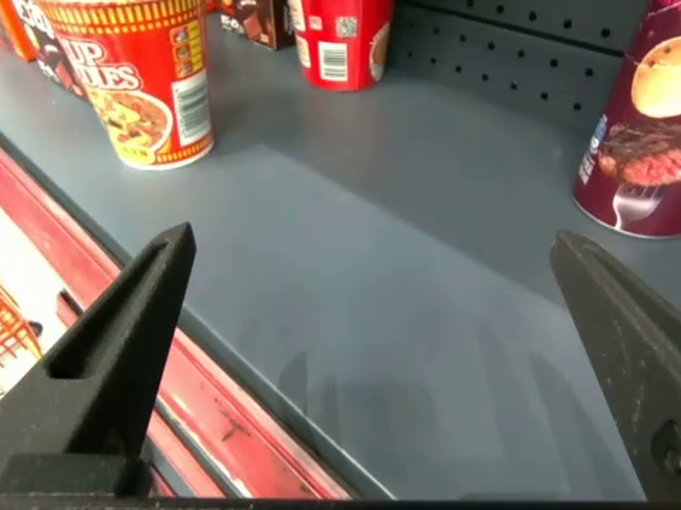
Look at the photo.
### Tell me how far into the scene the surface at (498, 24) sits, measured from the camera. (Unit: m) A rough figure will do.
0.32 m

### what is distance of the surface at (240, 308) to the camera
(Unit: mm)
196 mm

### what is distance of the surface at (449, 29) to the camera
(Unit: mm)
335 mm

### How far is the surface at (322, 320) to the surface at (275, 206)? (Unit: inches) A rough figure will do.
3 in

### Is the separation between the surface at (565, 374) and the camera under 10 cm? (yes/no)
No

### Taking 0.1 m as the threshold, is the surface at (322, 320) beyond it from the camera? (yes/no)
Yes

